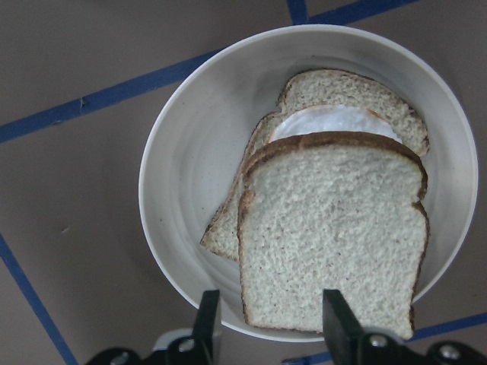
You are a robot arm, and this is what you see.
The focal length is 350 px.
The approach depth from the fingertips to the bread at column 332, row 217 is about 3.5 cm.
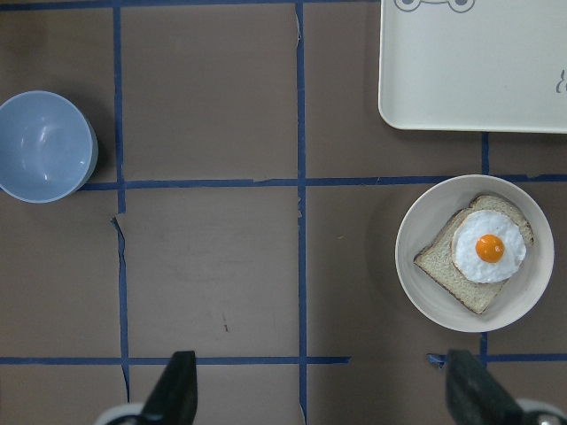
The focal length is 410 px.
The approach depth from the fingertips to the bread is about 35.9 cm.
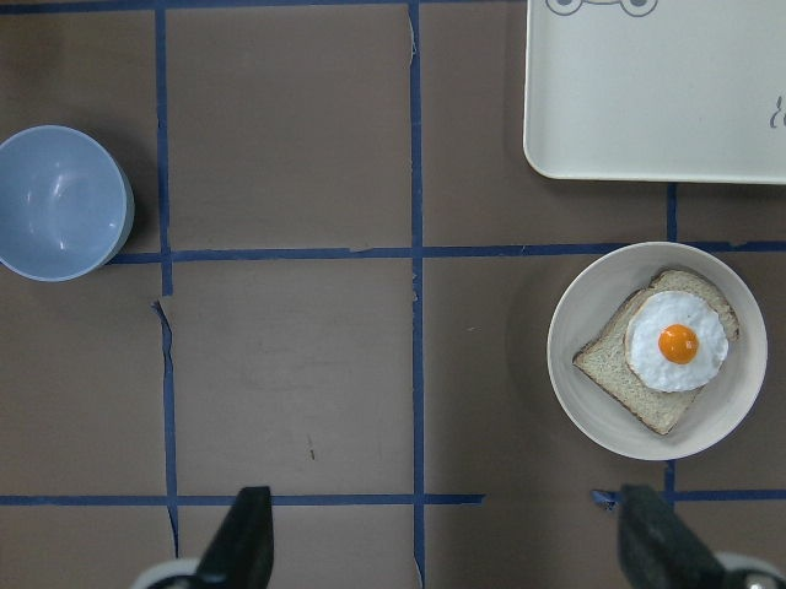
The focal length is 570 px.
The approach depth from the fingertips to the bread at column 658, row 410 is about 35.3 cm.
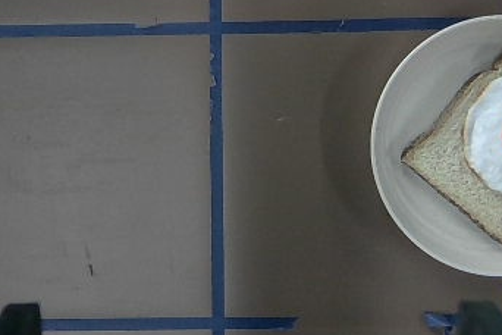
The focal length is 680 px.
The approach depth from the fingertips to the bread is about 35.9 cm.
